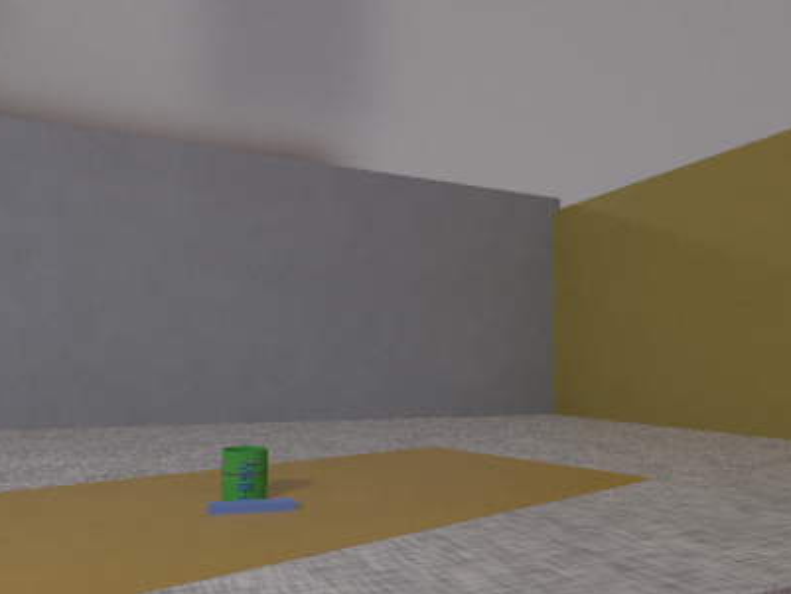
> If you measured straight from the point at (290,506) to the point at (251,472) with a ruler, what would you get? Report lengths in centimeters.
Around 5 cm.
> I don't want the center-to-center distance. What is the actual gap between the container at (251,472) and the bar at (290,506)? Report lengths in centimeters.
Around 2 cm.
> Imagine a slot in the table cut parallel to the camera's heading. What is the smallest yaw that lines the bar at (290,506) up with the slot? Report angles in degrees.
Around 73°.
